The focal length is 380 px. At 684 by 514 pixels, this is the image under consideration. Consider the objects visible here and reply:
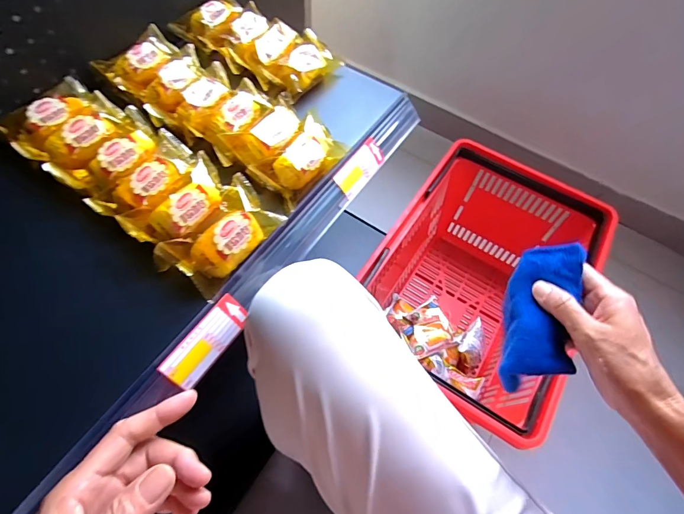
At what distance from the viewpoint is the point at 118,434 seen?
0.257 metres

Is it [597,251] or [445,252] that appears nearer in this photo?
[597,251]

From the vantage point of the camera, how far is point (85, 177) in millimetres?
433

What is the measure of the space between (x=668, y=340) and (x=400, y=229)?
68.9cm

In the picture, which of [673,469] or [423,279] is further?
[423,279]

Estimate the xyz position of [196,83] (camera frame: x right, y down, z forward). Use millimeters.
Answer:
(-186, -222, 491)

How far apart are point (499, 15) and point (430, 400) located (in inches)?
41.44

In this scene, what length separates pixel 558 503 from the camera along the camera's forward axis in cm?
68.3

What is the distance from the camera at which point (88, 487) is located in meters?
0.238

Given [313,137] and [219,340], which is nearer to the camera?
[219,340]

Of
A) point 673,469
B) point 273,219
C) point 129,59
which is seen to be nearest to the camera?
point 673,469

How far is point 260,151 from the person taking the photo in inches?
17.58

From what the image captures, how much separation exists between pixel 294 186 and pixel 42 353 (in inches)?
16.60

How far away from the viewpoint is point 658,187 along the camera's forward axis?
96.7cm

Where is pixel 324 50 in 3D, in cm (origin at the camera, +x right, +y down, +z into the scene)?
(-2.5, -29.8, 55.4)

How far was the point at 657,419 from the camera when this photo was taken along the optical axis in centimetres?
29.4

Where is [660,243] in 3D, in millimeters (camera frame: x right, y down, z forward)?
(780, -34, 941)

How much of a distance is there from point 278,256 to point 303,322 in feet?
0.451

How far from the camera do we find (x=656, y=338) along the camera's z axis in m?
0.880

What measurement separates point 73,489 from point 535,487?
29.46 inches

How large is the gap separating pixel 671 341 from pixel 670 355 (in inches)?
1.24

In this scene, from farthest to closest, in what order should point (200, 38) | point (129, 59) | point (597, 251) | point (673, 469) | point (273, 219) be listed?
point (597, 251)
point (200, 38)
point (129, 59)
point (273, 219)
point (673, 469)

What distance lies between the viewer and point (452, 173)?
0.800 meters
